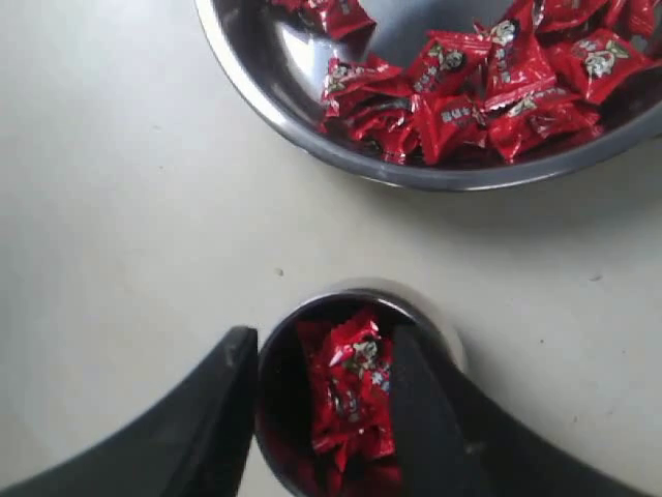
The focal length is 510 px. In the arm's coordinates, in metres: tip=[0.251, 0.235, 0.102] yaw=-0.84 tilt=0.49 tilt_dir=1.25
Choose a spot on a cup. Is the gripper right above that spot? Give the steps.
Cup: pixel (362, 293)
Where the gripper would land: (360, 335)
Gap right in the image ≈ 0.001 m
Gap up in the image ≈ 0.014 m
Image right, in the arm's axes = (cos(yaw), sin(yaw)) = (cos(-0.84), sin(-0.84)) = (0.667, -0.745)
Image up, in the arm's axes = (-sin(yaw), cos(yaw)) = (0.745, 0.667)
Move = gap right * image right + gap up * image up = 0.001 * (0.667, -0.745) + 0.014 * (0.745, 0.667) = (0.011, 0.009) m
Target = tip + move = (0.251, 0.235) + (0.011, 0.009) = (0.262, 0.244) m
Length of the move = sqrt(0.011^2 + 0.009^2) = 0.014 m
Lined up (within 0.02 m)? 0.014 < 0.02, so yes
